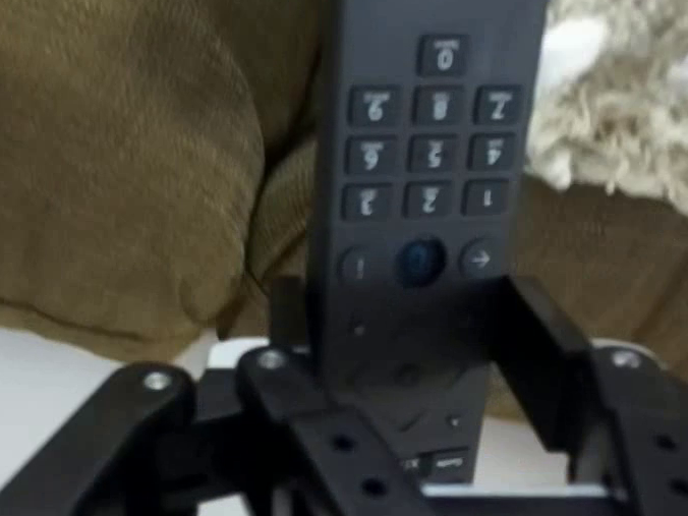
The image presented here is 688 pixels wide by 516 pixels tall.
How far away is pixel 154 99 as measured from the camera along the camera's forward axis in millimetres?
346

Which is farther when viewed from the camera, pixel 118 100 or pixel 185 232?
pixel 185 232

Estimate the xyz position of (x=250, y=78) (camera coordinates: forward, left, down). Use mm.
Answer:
(383, 49, -93)

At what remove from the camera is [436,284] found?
0.161m

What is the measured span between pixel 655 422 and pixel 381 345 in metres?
0.065

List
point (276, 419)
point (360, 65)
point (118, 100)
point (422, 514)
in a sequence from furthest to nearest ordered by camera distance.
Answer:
1. point (118, 100)
2. point (360, 65)
3. point (276, 419)
4. point (422, 514)

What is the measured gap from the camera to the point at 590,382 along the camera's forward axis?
12.5 centimetres

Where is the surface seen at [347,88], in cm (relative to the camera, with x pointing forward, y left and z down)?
(14.1, 0.0, -3.2)

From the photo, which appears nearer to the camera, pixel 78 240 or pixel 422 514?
pixel 422 514

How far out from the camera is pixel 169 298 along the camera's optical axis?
38.9 centimetres

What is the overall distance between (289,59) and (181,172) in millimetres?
90

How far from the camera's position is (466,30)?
0.146 m

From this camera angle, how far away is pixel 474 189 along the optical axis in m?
0.157

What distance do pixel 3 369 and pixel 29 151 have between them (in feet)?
0.639

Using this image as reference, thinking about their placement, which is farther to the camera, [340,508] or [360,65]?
[360,65]

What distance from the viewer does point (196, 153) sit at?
1.190 feet

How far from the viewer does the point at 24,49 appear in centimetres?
32.6

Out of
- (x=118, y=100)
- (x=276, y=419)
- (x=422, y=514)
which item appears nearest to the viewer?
(x=422, y=514)

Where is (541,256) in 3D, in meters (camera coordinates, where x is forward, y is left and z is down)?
(0.395, -0.100, -0.001)

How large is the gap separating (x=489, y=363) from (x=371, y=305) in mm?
33

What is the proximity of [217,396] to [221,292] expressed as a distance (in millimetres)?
286

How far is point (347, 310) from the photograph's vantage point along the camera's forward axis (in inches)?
6.13

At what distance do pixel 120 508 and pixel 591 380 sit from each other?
0.247ft
